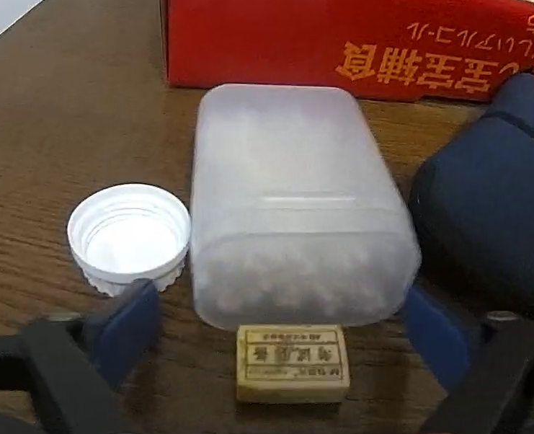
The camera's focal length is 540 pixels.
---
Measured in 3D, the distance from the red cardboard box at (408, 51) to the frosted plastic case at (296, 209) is 5.5 inches.
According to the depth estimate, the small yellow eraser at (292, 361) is 5.8 inches from the camera.
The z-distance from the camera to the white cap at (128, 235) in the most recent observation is 6.7 inches.
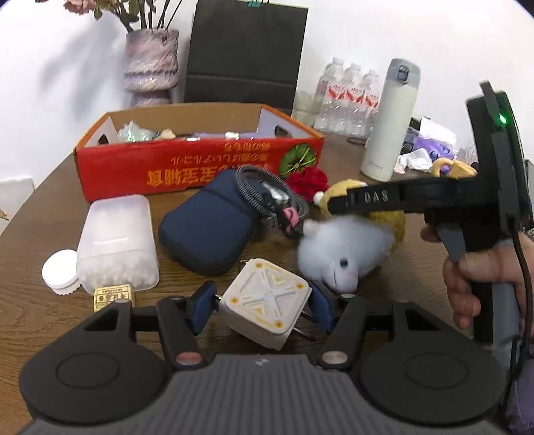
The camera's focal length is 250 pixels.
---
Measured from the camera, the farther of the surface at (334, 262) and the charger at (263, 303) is the surface at (334, 262).
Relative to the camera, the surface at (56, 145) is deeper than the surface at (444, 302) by 13.1 inches.
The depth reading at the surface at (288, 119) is 15.9 inches.
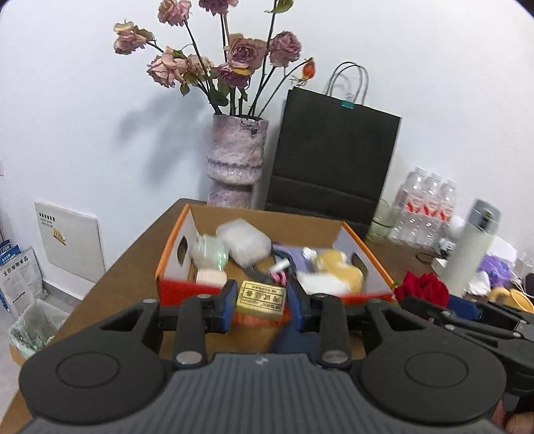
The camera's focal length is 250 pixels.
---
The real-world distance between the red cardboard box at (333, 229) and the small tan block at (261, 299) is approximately 15.9 inches.
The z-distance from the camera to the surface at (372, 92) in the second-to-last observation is 24.3 inches.
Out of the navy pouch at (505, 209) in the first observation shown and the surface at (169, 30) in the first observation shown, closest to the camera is the navy pouch at (505, 209) in the first observation shown.
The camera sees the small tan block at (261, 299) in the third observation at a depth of 5.4 inches.
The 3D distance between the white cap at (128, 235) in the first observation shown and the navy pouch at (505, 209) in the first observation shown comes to 5.0 inches.
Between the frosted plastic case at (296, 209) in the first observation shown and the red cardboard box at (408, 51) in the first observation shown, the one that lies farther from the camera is the red cardboard box.
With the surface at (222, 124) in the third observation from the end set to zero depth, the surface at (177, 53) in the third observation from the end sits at 2.6 inches.
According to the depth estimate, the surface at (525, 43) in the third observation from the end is 9.6 inches from the camera.
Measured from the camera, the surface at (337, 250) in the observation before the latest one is 7.3 inches away.
